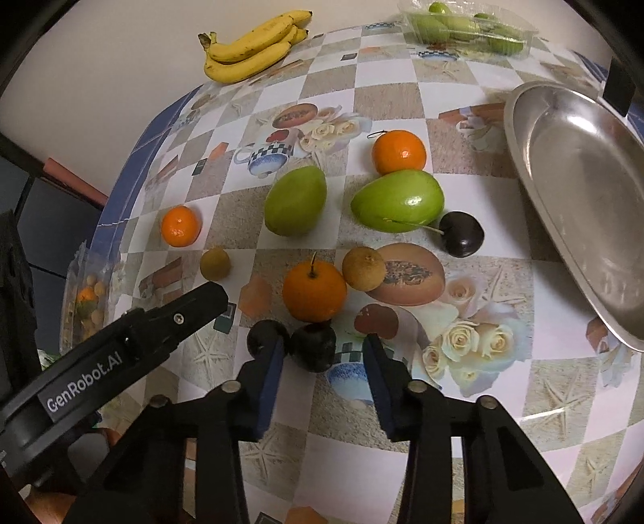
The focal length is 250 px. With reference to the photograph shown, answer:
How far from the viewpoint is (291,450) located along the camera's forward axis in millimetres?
136

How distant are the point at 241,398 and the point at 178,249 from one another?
0.705ft

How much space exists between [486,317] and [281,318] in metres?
0.13

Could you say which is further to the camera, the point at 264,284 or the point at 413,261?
the point at 264,284

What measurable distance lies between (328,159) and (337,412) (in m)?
0.19

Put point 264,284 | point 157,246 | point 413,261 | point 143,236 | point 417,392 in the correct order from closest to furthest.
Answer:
point 417,392 → point 413,261 → point 264,284 → point 157,246 → point 143,236

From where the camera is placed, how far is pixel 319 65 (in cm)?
23.9

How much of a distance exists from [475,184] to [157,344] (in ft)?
0.64

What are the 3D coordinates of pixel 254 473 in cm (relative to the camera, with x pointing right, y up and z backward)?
(-5.0, -14.7, -13.7)

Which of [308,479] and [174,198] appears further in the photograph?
[174,198]

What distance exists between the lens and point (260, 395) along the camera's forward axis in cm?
7.8

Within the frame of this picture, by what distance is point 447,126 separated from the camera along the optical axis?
154 mm

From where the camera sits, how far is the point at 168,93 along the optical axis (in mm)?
421

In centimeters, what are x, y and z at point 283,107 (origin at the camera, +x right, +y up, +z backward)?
(-4.3, 19.5, -23.3)

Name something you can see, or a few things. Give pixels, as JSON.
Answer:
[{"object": "steel tray", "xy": [580, 193]}]

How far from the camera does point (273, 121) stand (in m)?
0.23

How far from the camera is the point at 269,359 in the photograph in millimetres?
98

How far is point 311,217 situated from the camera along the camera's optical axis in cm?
15.6
